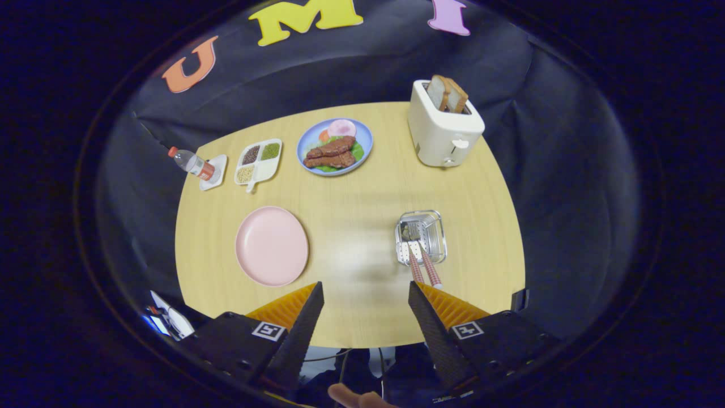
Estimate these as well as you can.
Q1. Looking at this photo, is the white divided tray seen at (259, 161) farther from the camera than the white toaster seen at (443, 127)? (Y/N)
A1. Y

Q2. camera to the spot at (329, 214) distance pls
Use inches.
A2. 16.4 in

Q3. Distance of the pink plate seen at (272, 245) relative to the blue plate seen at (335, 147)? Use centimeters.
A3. 31.8 cm

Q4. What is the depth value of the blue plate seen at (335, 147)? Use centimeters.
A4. 42.8 cm

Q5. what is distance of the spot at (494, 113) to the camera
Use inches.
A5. 22.5 in

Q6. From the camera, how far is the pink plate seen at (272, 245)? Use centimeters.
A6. 38.8 cm

